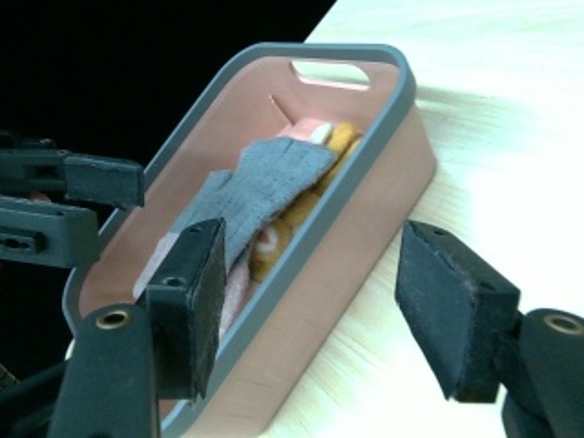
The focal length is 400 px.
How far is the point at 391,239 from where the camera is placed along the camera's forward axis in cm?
27.7

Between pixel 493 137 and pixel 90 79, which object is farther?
pixel 90 79

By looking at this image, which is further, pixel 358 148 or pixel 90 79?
pixel 90 79

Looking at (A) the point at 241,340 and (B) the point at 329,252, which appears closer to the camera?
(A) the point at 241,340

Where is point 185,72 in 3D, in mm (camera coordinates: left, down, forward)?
(242, -333, 885)

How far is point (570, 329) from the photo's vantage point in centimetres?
6.7

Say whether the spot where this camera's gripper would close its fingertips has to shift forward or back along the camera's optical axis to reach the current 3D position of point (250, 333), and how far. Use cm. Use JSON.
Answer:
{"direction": "forward", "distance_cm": 8.7}

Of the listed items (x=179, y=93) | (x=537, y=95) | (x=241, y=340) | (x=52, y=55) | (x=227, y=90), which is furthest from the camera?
(x=179, y=93)

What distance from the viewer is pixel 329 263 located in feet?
0.760

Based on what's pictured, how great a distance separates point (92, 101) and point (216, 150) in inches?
22.99

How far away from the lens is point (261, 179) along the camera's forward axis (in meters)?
0.272

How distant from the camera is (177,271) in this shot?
7.5 cm

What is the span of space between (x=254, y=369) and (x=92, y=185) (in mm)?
133

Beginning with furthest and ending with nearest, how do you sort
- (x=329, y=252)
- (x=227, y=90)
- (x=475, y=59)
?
1. (x=227, y=90)
2. (x=475, y=59)
3. (x=329, y=252)

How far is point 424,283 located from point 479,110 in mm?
246

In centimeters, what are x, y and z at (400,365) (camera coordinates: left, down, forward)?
(-6.3, 8.6, 23.4)

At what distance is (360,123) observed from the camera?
1.077 feet

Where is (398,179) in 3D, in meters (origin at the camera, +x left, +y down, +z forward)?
(-0.066, -0.024, 0.249)

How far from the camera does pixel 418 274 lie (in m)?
0.092

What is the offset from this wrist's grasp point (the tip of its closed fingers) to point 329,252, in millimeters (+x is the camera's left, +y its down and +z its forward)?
(-18, 13, 114)

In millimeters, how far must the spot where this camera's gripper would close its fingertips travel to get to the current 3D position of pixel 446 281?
43

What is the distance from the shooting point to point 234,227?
0.246 m

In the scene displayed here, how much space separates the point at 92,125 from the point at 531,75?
2.647 ft

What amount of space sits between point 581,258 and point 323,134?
18.6 cm

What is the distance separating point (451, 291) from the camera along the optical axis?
77 mm

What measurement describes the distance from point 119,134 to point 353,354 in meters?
0.790

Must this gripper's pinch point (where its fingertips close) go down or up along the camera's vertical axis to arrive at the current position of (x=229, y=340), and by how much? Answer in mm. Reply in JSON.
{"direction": "down", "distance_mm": 53}
